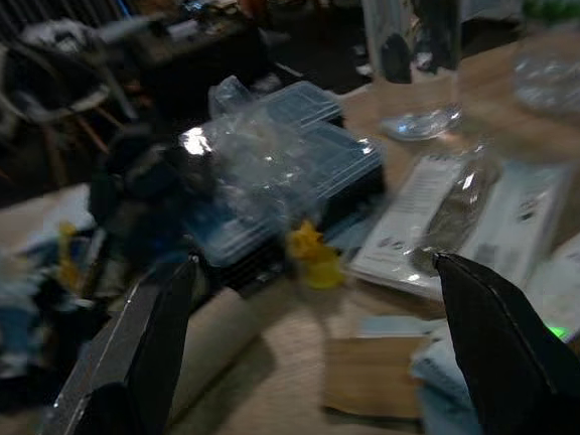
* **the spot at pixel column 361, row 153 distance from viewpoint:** 33.4 centimeters
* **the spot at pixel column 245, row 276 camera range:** 31.1 centimeters
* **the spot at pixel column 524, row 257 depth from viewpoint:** 26.0 centimeters
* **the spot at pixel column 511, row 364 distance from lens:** 7.3 centimeters
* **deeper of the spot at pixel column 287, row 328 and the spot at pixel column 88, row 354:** The spot at pixel column 287, row 328
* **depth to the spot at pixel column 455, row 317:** 9.6 centimeters
